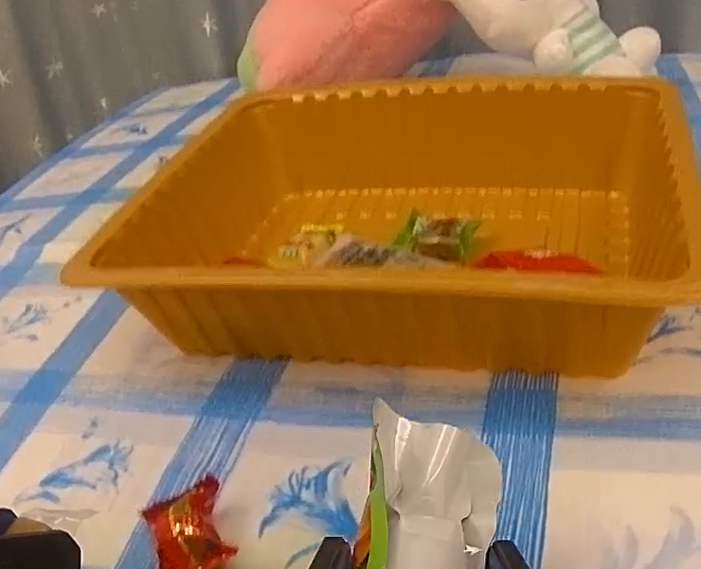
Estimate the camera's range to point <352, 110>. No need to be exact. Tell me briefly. The depth of point <352, 110> is 17 in.
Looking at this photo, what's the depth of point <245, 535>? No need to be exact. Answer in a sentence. The distance between the camera and point <245, 535> comes out to 9 in.
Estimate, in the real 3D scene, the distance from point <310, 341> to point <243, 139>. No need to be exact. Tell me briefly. The distance of point <310, 341> from point <243, 139> is about 7 in.
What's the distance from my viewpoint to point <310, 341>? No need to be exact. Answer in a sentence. The estimated depth of point <310, 341> from the camera is 12 in.
